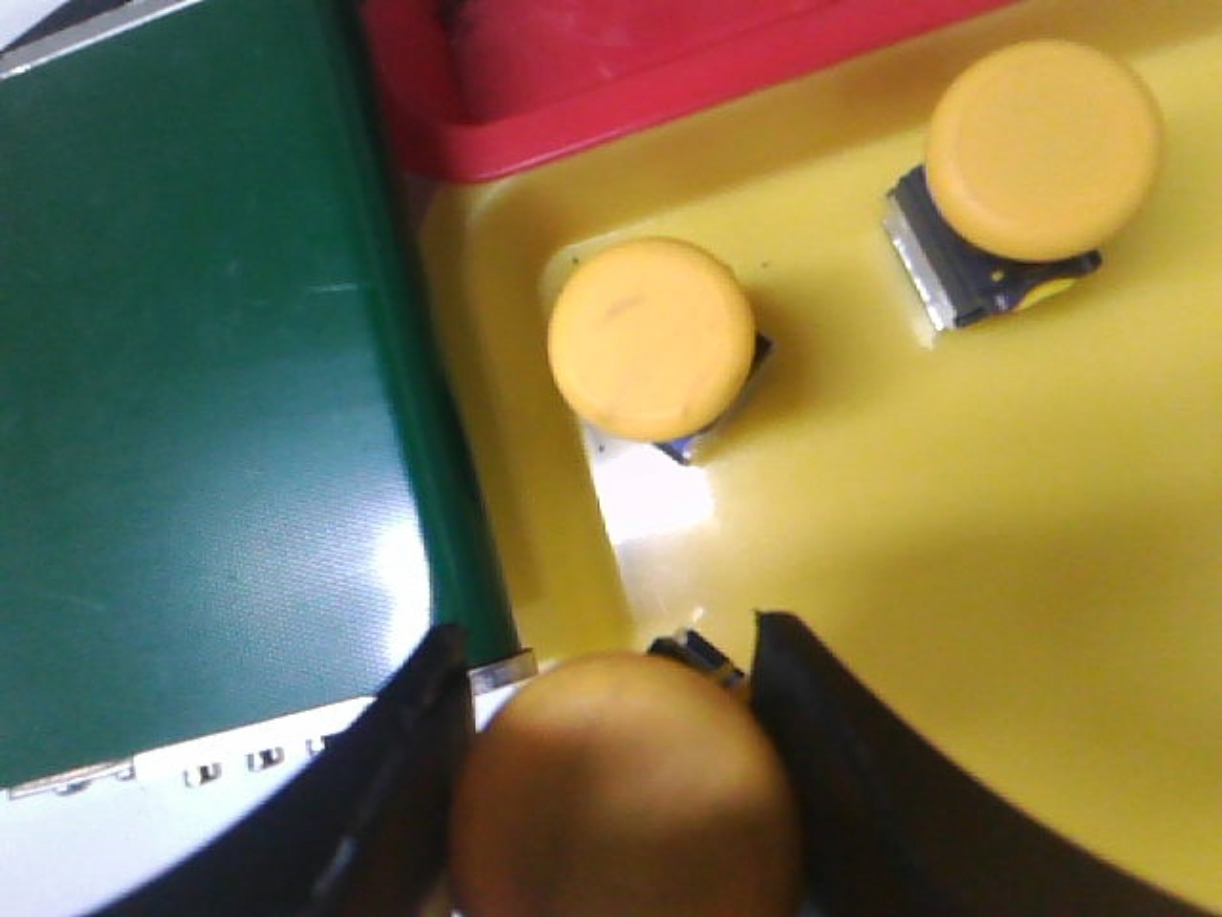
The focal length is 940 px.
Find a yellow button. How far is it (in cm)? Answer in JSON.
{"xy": [1045, 132], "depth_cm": 16.4}
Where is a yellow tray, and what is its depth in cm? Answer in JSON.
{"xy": [982, 505], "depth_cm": 23.4}
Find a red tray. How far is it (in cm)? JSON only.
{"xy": [499, 86], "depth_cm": 25.8}
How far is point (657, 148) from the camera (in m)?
0.229
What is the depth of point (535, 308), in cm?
24.6
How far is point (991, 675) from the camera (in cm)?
23.1
